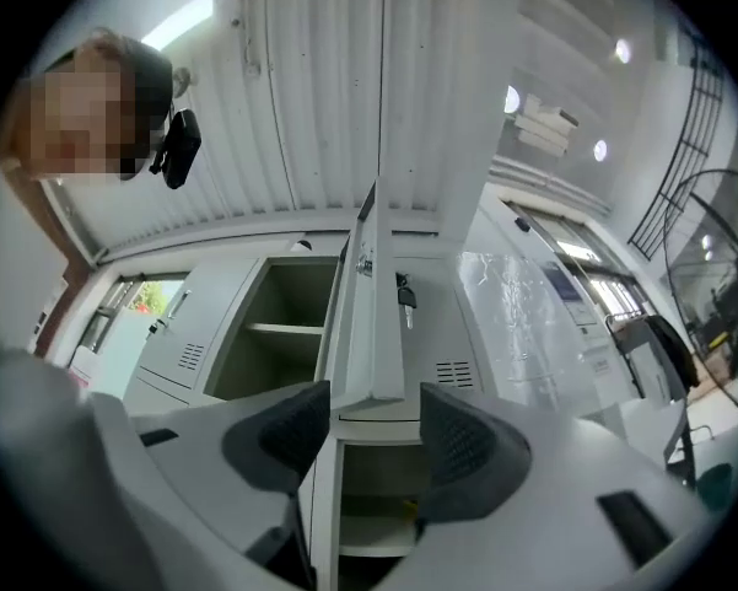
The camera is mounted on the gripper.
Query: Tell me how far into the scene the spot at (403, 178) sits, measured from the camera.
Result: 125cm
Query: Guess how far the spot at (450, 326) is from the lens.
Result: 38cm
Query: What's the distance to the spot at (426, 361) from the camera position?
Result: 33cm
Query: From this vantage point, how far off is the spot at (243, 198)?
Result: 135cm
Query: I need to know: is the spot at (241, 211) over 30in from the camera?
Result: yes
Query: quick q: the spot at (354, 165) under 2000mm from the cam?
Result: yes
